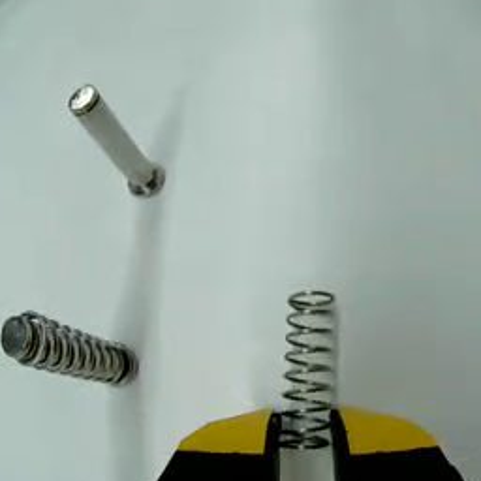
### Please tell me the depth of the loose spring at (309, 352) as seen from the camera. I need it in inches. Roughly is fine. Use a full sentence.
In camera coordinates, the loose spring at (309, 352) has a depth of 5 inches.

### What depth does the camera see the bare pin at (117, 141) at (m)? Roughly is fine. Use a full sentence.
From where the picture was taken, the bare pin at (117, 141) is about 0.14 meters away.

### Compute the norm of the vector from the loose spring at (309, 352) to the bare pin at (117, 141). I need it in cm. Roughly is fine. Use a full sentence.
Going straight from the loose spring at (309, 352) to the bare pin at (117, 141) covers 10 centimeters.

